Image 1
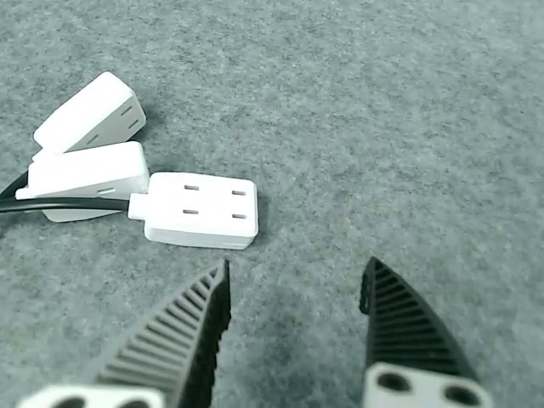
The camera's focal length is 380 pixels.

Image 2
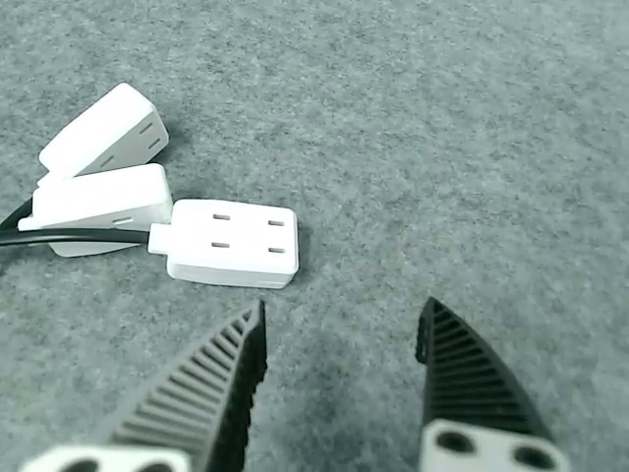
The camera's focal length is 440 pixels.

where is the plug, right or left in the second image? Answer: left
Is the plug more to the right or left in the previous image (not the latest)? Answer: left
